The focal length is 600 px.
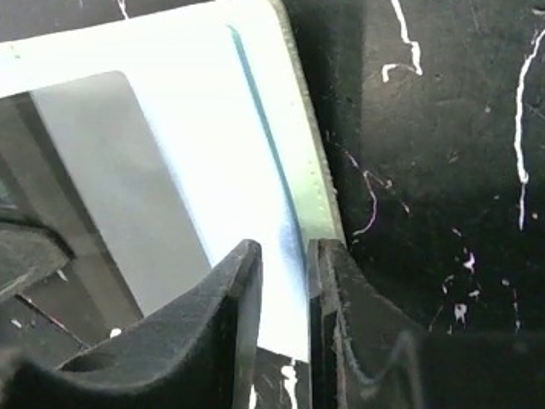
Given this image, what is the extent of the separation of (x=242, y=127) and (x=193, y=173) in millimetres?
25

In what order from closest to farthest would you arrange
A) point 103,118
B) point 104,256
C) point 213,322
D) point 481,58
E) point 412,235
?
1. point 213,322
2. point 481,58
3. point 412,235
4. point 103,118
5. point 104,256

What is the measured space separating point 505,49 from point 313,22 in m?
0.048

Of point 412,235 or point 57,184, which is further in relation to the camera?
point 57,184

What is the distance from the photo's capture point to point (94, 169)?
17.7cm

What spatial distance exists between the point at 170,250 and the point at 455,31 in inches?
4.25

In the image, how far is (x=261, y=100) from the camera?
146 mm

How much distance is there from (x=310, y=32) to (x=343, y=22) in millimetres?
11

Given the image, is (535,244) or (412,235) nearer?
(535,244)

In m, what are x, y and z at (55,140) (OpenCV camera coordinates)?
(-0.061, -0.018, 0.174)

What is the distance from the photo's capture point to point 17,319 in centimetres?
34.7

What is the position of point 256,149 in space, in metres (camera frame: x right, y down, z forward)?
(-0.004, -0.014, 0.153)

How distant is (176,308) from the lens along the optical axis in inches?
3.86

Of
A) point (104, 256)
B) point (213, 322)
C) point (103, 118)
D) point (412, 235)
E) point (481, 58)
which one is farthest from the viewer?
point (104, 256)

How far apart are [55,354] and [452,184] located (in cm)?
25.8

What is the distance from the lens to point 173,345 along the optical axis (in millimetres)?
82

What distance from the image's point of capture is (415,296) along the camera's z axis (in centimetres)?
14.6

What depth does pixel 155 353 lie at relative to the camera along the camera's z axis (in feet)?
0.258

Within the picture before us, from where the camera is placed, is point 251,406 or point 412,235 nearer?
point 412,235

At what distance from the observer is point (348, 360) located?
7.5 cm

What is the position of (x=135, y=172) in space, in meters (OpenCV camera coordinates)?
(-0.039, -0.009, 0.175)

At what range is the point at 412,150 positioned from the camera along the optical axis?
134 millimetres

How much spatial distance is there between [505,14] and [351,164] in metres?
0.052
